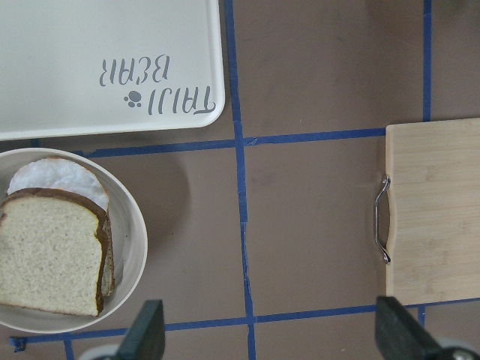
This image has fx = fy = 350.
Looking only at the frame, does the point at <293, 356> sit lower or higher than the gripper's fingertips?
lower

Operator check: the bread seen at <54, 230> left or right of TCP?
left

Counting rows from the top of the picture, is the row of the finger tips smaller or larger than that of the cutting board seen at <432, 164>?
larger

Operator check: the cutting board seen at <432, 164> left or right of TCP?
right

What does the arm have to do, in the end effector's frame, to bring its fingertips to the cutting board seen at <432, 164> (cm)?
22.4 centimetres right, 4.6 centimetres up, 28.0 centimetres forward

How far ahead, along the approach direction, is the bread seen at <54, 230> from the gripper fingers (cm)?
19.2 centimetres

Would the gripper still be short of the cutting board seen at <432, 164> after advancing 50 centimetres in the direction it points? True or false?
false

